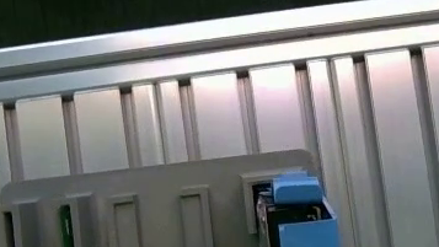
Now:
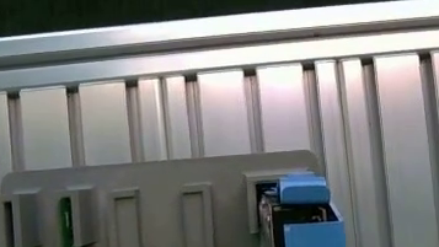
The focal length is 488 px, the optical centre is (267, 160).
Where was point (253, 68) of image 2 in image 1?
[246, 69]
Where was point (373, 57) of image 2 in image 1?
[364, 54]
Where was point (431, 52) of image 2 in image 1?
[421, 47]
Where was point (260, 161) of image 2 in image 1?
[255, 162]
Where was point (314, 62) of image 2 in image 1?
[306, 61]
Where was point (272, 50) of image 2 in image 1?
[264, 52]
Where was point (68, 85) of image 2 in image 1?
[63, 94]
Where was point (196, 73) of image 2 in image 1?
[189, 77]
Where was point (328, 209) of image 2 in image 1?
[322, 208]
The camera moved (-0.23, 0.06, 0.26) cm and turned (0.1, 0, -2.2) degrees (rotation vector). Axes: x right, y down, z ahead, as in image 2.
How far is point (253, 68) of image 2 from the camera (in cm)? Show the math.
Match in image 1: (246, 69)
Lens distortion: small
Corrected for the turn = (246, 69) rotated by (-0.1, 0, 2.2) degrees = (249, 69)
Shift in x = 249 − 253 = -4 px, too small to triangulate
Estimated depth ≈ 32.7 cm
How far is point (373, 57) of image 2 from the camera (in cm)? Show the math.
Match in image 1: (364, 54)
Lens distortion: small
Corrected for the turn = (364, 54) rotated by (-0.1, 0, 2.2) degrees = (368, 59)
Shift in x = 368 − 373 = -5 px, too small to triangulate
Estimated depth ≈ 32.9 cm
